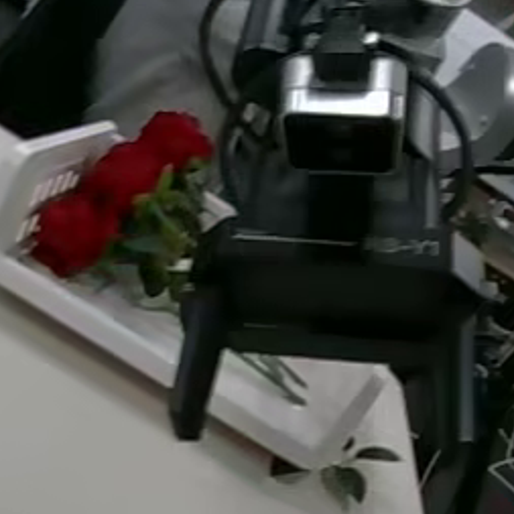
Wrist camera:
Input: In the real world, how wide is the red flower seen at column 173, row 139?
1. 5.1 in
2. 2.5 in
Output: 2
